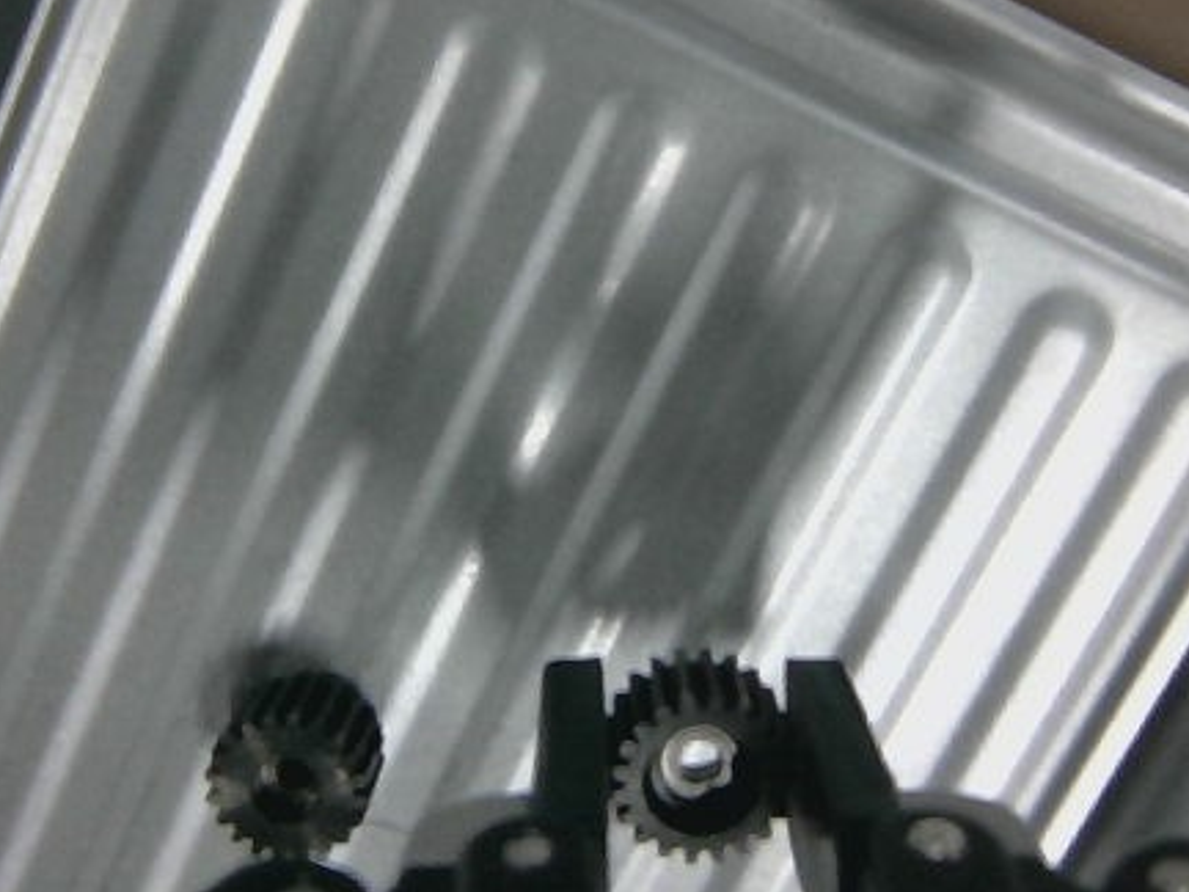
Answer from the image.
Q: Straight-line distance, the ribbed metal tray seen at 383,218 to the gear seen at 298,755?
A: about 8.5 centimeters
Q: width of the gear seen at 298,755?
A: about 2.5 centimeters
